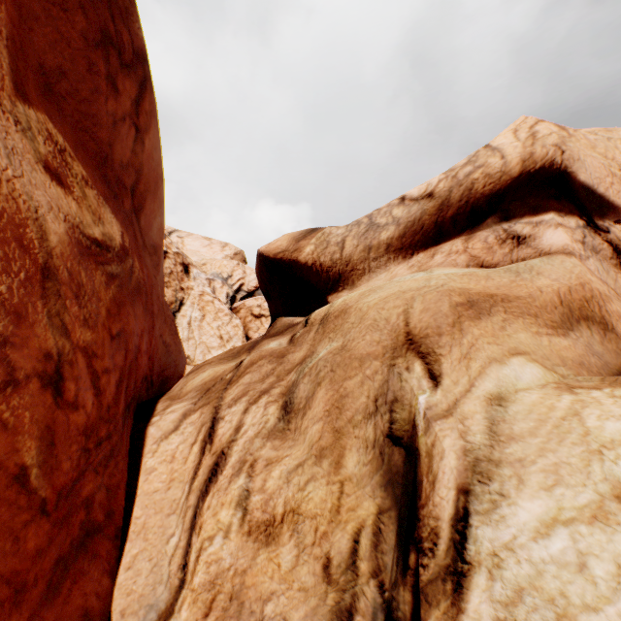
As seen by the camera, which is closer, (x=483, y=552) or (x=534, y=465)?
(x=483, y=552)

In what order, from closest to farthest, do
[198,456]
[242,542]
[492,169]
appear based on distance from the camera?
[242,542] < [198,456] < [492,169]

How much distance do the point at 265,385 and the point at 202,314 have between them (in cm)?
2947

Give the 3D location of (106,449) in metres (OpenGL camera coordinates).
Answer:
(-2.52, -1.72, -3.83)

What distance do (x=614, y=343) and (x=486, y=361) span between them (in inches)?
82.1

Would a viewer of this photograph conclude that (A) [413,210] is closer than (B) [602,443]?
No

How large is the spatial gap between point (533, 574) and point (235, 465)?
304 centimetres

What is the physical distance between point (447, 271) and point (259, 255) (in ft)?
14.5

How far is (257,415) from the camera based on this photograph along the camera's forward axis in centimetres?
430

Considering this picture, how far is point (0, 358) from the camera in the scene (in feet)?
7.75

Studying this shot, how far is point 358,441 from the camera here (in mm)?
3500

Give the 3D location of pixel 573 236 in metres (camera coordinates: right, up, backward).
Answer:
(4.32, 1.22, -5.09)

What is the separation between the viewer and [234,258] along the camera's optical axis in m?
71.2

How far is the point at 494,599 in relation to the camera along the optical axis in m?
1.87

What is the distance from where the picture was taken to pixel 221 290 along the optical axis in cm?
3800

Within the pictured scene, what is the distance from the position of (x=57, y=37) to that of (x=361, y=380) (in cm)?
560

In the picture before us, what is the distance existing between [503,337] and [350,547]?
282 centimetres

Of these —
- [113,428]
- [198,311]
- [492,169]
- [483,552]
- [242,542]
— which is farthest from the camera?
[198,311]

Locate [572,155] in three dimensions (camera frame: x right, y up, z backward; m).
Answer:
(4.24, 2.50, -5.02)

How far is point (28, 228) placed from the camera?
2752mm

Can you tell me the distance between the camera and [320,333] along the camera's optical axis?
16.9 feet

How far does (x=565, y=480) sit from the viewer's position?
7.43ft

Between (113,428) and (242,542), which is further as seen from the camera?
(113,428)
